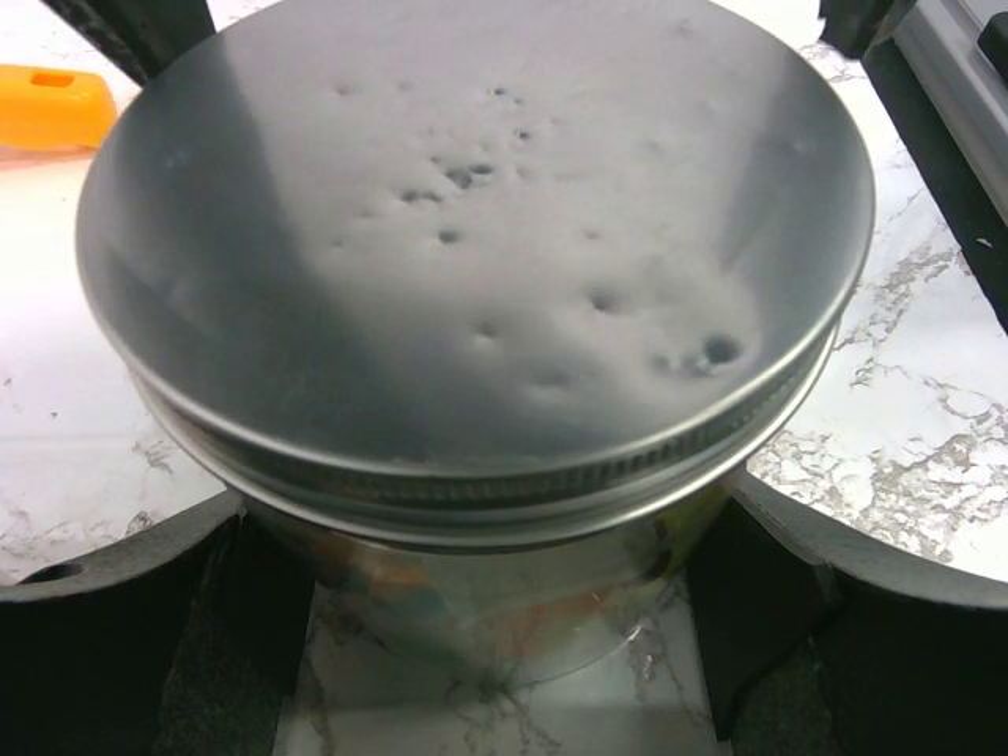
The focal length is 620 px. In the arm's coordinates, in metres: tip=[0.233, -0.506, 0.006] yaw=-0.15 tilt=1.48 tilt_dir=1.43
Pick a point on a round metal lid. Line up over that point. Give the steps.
Round metal lid: pixel (397, 237)
Going straight down, the gripper lands at: (506, 457)
Offset right in the image ≈ -0.004 m
Offset up in the image ≈ -0.025 m (as if seen from straight overhead; perspective puts the point's pixel above the landing spot)
Image right, in the arm's axes = (cos(yaw), sin(yaw)) = (cos(-0.15), sin(-0.15)) = (0.989, -0.149)
Image up, in the arm's axes = (-sin(yaw), cos(yaw)) = (0.149, 0.989)
Move = offset right × image right + offset up × image up = -0.004 × (0.989, -0.149) + (-0.025) × (0.149, 0.989) = (-0.008, -0.024) m
Target = tip + move = (0.233, -0.506) + (-0.008, -0.024) = (0.225, -0.530) m
Length of the move = √((-0.008)² + (-0.024)²) = 0.025 m
Lined up before the move (within 0.02 m)? 0.025 ≥ 0.02, so no
